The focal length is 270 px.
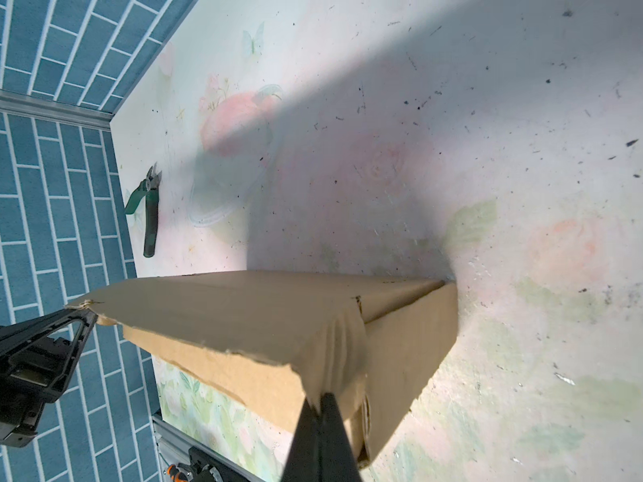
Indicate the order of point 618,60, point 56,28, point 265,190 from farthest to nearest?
point 56,28 > point 265,190 > point 618,60

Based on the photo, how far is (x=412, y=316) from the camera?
15.1 cm

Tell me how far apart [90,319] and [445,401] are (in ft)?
1.12

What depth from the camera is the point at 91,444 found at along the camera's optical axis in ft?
1.96

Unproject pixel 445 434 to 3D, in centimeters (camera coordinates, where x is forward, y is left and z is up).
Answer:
(25.2, -11.6, -17.1)

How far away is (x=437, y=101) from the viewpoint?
0.23 meters

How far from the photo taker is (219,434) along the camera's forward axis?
0.50 meters

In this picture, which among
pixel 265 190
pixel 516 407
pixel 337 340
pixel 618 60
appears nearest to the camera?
pixel 337 340

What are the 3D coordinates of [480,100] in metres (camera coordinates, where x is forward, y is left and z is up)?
(0.217, -0.123, 0.102)

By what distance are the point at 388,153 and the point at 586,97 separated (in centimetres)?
13.5

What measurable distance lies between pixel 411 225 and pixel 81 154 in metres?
0.82

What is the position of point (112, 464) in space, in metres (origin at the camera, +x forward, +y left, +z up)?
(0.620, 0.503, -0.502)

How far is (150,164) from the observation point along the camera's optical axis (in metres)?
0.56

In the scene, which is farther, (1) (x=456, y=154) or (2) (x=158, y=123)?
(2) (x=158, y=123)

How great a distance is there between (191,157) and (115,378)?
0.57m

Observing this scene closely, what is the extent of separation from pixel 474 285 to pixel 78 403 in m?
0.83

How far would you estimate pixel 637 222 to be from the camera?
0.568 ft

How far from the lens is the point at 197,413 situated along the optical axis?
54.6cm

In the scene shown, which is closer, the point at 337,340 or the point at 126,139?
the point at 337,340

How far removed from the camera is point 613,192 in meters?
0.18

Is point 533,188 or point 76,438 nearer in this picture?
point 533,188

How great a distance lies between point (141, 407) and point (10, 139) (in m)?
0.65

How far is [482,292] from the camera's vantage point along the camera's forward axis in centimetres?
22.6
